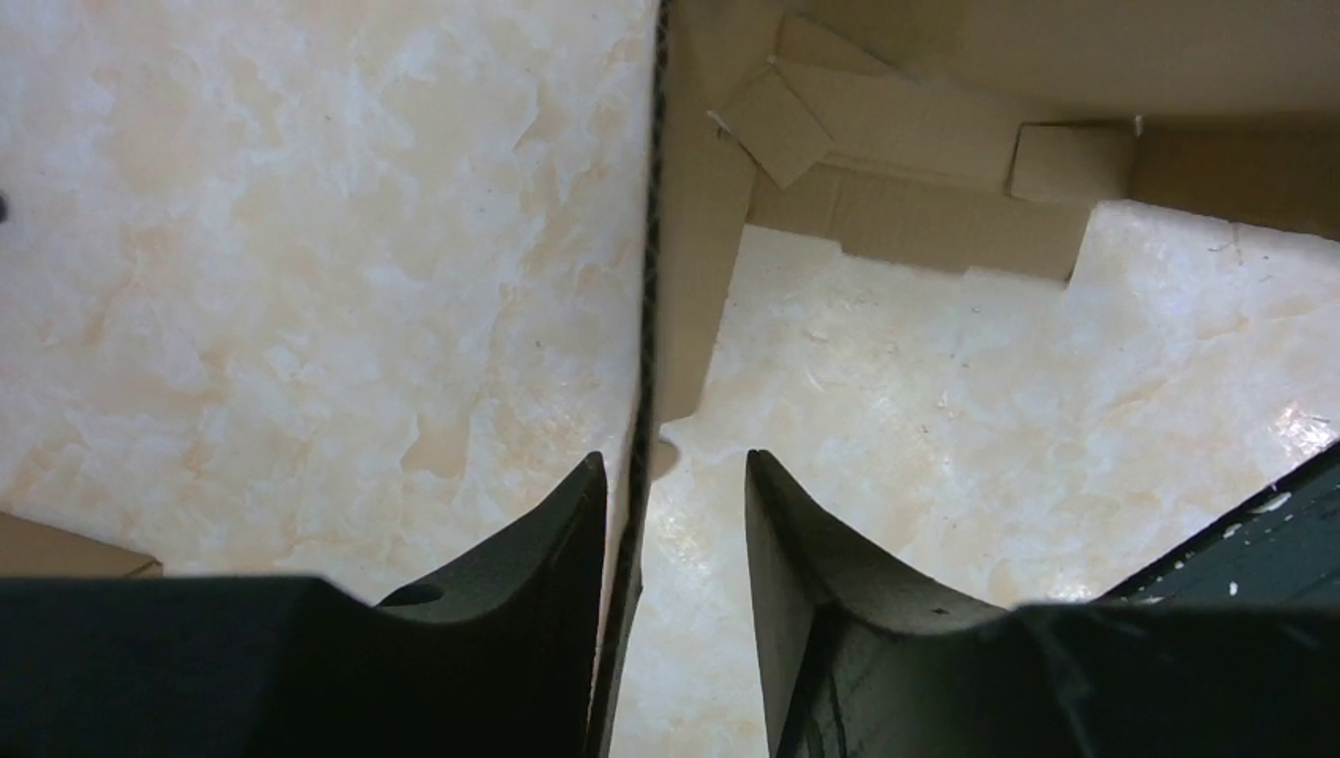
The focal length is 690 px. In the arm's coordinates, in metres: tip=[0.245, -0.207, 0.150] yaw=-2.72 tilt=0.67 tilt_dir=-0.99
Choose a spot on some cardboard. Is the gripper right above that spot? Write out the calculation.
Cardboard: pixel (43, 551)
Going straight down, the gripper lands at: (721, 356)
Gap right in the image ≈ -0.322 m
Gap up in the image ≈ -0.100 m
Image right, in the arm's axes = (cos(yaw), sin(yaw)) = (cos(-2.72), sin(-2.72)) = (-0.912, -0.409)
Image up, in the arm's axes = (-sin(yaw), cos(yaw)) = (0.409, -0.912)
Move = gap right × image right + gap up × image up = -0.322 × (-0.912, -0.409) + (-0.100) × (0.409, -0.912) = (0.253, 0.223) m
Goal = tip + move = (0.245, -0.207) + (0.253, 0.223) = (0.498, 0.016) m
Length of the move = √(0.253² + 0.223²) = 0.337 m
Lined up (within 0.02 m)? 0.337 ≥ 0.02, so no
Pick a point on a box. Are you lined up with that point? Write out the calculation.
Box: pixel (918, 130)
Going straight down, the gripper lands at: (721, 356)
Gap right in the image ≈ 0.072 m
Gap up in the image ≈ 0.088 m
Image right, in the arm's axes = (cos(yaw), sin(yaw)) = (cos(-2.72), sin(-2.72)) = (-0.912, -0.409)
Image up, in the arm's axes = (-sin(yaw), cos(yaw)) = (0.409, -0.912)
Move = gap right × image right + gap up × image up = 0.072 × (-0.912, -0.409) + 0.088 × (0.409, -0.912) = (-0.030, -0.110) m
Goal = tip + move = (0.245, -0.207) + (-0.030, -0.110) = (0.215, -0.317) m
Length of the move = √((-0.030)² + (-0.110)²) = 0.114 m
Lined up (within 0.02 m)? 0.114 ≥ 0.02, so no
